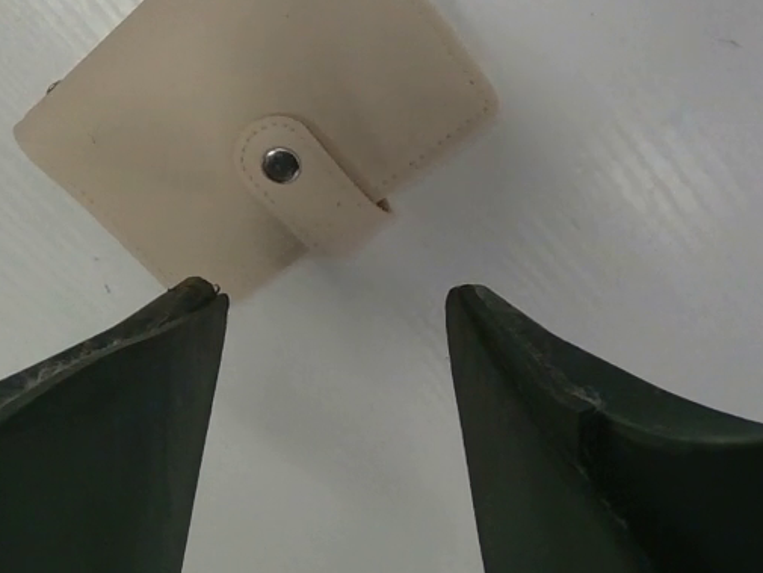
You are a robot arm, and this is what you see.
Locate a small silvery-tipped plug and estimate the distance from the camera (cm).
Not in view
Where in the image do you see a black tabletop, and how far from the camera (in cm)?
Not in this picture
